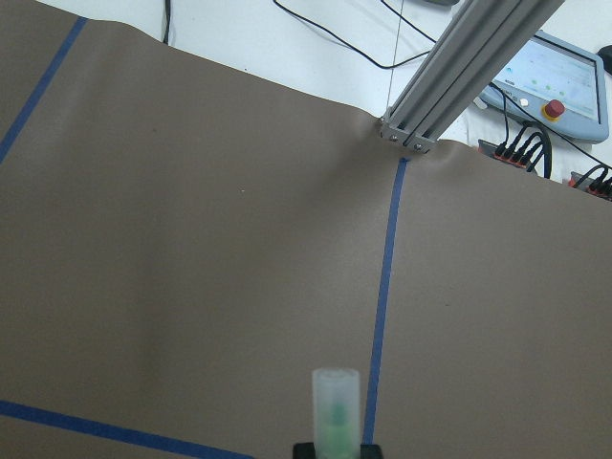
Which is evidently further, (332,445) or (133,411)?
(133,411)

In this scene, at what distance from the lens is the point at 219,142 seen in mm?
486

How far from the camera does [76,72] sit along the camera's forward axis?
1.551ft

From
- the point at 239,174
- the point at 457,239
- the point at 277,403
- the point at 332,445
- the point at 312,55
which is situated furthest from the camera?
the point at 312,55

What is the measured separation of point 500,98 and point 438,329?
0.463 m

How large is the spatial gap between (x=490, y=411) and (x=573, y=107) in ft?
1.954

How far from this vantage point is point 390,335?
1.479 ft

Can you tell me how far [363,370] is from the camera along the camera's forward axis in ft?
1.409

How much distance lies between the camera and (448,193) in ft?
1.766

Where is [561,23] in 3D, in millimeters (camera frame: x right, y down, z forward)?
(539, -439, 930)

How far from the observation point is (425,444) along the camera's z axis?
418 millimetres

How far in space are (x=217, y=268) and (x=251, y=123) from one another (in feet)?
0.578

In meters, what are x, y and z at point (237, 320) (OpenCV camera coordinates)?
(-0.064, 0.084, 0.417)

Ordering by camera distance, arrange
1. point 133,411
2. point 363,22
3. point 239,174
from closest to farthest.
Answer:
point 133,411
point 239,174
point 363,22

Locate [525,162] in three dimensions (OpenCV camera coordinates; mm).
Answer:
(337, -107, 681)

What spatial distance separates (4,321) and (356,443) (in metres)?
0.346

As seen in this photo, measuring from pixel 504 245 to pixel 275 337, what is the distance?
0.983 ft

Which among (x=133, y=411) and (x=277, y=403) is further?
(x=277, y=403)

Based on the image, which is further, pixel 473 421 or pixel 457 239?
pixel 457 239

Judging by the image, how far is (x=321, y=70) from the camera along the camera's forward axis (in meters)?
0.708

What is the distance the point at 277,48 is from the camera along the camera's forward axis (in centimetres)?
70.2

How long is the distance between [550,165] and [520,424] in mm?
341

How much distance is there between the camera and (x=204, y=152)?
0.476m
